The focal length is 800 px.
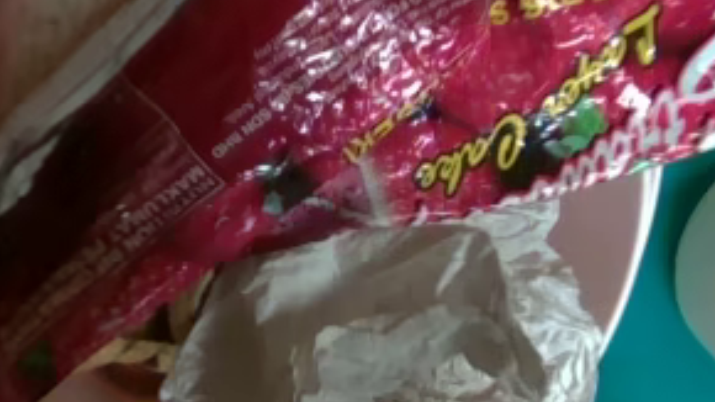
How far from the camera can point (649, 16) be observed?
0.337ft

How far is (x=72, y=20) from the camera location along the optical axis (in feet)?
0.455

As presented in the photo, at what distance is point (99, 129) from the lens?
0.336 feet

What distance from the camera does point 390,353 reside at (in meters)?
0.100

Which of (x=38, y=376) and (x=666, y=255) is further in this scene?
(x=666, y=255)

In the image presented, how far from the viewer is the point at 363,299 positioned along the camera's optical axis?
101 mm

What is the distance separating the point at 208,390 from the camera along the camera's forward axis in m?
0.108

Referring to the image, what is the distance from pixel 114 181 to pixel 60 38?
1.95 inches

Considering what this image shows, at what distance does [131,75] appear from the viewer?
10.2 centimetres

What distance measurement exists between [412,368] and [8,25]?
93mm

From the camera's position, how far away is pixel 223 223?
4.04 inches

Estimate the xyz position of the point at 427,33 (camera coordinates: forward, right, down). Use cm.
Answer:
(10.3, 0.9, -2.1)

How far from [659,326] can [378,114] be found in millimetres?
128

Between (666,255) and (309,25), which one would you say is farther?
(666,255)

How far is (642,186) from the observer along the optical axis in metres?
0.149

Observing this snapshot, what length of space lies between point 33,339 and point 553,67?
2.93 inches

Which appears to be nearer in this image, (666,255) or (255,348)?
(255,348)

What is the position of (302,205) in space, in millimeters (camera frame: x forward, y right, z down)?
(106, -7, 1)

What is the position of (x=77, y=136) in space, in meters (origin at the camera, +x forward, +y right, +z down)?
(0.102, -0.036, -0.008)
